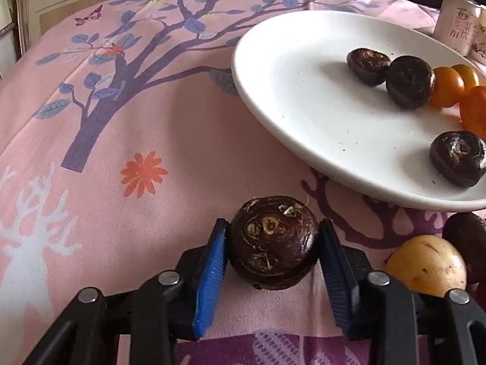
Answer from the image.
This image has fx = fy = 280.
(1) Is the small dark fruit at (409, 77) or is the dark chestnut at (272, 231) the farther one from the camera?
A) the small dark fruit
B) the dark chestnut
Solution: A
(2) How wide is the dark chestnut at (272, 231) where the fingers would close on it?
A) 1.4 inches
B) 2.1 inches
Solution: A
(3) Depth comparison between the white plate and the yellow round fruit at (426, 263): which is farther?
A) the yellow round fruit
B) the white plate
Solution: B
